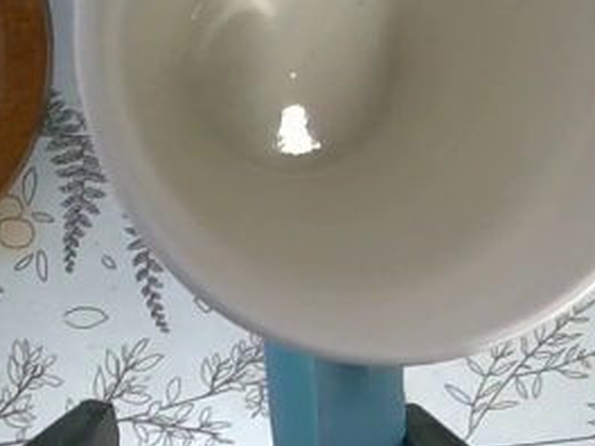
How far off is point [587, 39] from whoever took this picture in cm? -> 13.3 centimetres
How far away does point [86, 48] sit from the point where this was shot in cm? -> 10.4 centimetres
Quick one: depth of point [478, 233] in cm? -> 13.3 centimetres
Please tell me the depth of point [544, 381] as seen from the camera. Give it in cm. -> 23.9 centimetres
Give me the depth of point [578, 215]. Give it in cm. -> 12.5 centimetres
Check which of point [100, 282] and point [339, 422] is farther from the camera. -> Point [100, 282]
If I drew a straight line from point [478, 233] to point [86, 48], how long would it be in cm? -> 6.4 centimetres
